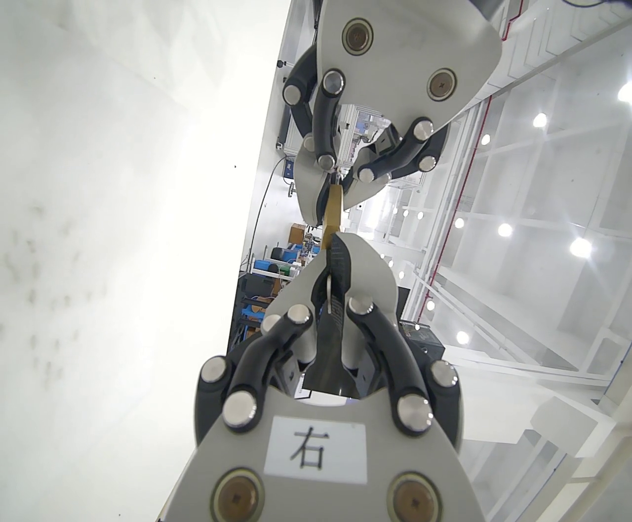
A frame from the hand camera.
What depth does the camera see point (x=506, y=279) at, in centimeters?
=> It's roughly 512.8 cm from the lens.
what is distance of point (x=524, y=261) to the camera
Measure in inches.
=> The camera is 190.7 in from point (x=524, y=261).
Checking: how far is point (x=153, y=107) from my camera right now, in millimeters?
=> Close to 164 mm.
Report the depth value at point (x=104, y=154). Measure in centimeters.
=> 13.7 cm from the camera.
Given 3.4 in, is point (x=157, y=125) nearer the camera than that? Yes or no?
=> No.
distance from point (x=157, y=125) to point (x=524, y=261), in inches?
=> Looks like 257.2 in.
